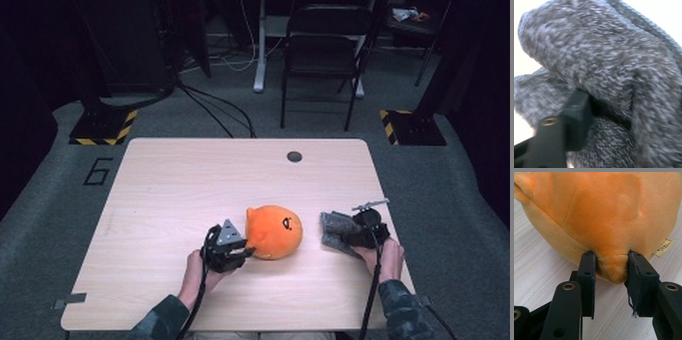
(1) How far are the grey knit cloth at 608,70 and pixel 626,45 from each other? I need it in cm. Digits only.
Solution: 2.0
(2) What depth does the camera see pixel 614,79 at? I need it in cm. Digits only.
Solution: 8.1
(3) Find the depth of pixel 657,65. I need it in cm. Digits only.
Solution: 8.0
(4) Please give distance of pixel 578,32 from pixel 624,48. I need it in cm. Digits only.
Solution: 2.9
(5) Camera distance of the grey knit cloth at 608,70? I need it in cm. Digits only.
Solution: 8.3
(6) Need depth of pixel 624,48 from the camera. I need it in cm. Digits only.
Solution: 8.7
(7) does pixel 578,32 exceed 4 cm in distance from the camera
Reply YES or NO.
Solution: YES
